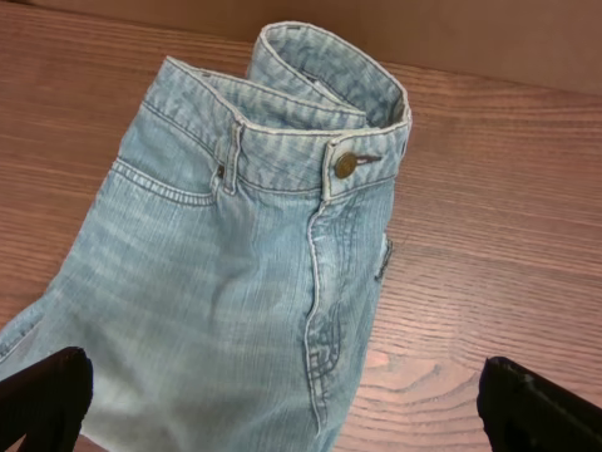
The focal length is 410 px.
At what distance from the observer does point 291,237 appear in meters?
0.276

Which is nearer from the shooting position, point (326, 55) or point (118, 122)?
point (326, 55)

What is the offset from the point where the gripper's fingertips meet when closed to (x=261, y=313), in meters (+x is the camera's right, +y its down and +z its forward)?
(-0.023, 0.025, 0.180)

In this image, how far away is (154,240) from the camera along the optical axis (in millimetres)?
301

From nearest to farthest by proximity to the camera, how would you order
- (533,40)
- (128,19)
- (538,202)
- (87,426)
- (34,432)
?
1. (34,432)
2. (87,426)
3. (533,40)
4. (538,202)
5. (128,19)

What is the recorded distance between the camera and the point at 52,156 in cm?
35.3

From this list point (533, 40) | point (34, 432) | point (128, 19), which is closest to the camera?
point (34, 432)

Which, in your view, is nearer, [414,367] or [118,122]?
[414,367]

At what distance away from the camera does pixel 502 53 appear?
0.332 metres

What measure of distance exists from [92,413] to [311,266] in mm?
181

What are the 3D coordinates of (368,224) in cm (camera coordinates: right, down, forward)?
(4.7, -0.1, 28.9)

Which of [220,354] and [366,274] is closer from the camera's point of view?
[220,354]

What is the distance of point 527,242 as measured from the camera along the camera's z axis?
339mm

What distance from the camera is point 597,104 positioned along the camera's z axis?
1.206ft

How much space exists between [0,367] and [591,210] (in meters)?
0.477

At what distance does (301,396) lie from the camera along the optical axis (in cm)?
27.1

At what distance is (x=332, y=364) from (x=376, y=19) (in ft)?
0.864

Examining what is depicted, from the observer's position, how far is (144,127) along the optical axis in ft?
1.018

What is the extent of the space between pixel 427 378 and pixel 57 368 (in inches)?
11.30

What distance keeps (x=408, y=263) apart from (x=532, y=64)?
19.4 cm

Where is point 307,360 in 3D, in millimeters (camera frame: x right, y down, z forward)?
(4, 92, 277)

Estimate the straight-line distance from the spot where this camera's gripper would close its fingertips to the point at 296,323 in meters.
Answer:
0.185

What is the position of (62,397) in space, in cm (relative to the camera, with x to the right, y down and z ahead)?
(-4.9, 3.5, 8.2)

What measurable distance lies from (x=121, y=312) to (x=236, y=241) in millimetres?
100

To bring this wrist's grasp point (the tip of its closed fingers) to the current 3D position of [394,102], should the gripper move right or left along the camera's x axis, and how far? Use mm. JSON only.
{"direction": "right", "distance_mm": 70}

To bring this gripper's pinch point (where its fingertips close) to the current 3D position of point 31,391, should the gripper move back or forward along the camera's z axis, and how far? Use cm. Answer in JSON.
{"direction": "back", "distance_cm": 2.3}

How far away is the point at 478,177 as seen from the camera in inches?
13.85
